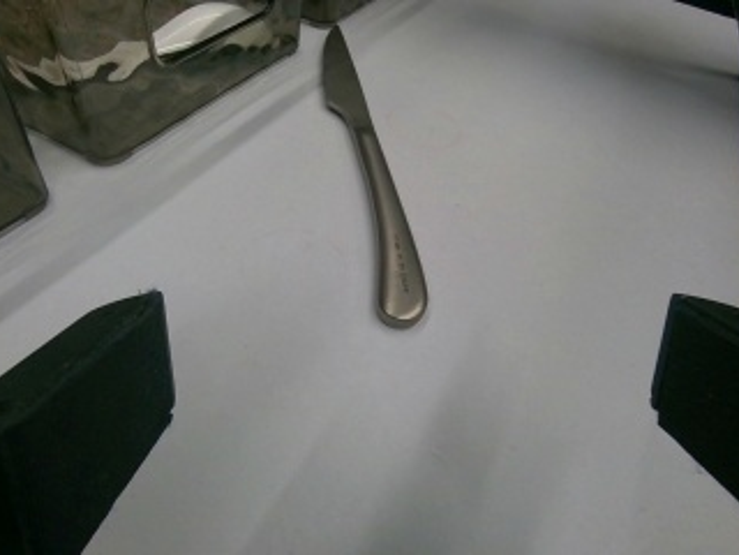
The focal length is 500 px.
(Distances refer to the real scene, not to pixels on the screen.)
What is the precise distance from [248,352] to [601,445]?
0.118 meters

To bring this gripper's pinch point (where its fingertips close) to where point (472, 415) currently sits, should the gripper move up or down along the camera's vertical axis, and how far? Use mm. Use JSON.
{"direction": "down", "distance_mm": 37}

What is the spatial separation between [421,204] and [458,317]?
0.062m

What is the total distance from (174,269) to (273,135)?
0.304 ft

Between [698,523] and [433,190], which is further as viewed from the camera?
[433,190]

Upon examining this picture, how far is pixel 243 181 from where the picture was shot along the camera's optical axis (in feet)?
0.709

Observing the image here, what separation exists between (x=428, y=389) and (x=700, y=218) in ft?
0.592

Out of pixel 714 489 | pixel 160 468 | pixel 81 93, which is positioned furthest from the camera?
pixel 81 93

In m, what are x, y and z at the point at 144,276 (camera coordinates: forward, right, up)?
(0.176, -0.080, 0.000)

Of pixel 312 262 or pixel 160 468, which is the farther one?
pixel 312 262

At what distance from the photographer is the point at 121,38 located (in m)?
0.184

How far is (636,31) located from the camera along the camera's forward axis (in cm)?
40.3

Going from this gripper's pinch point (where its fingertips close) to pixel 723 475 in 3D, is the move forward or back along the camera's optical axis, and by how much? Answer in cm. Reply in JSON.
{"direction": "back", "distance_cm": 4.0}

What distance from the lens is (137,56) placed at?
194 millimetres

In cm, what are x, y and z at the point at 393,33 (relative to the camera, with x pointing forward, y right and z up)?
(33.3, 1.6, 16.2)

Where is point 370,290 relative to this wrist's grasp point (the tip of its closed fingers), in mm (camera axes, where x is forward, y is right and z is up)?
(74, -9, 3)

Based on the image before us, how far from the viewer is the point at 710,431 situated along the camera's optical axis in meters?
0.075

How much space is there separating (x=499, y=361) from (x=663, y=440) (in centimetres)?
5.8

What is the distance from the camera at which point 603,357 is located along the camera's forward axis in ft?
0.603

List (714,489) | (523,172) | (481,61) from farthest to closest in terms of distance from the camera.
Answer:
(481,61)
(523,172)
(714,489)

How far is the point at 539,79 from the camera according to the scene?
32.2cm

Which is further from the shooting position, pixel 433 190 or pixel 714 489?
pixel 433 190

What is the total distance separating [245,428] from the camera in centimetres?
14.6

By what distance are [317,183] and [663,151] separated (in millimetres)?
204

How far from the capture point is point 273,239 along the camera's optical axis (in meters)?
0.197

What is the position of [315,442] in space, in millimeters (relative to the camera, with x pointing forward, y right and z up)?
(147, -16, -49)

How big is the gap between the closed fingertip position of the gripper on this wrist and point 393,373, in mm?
58
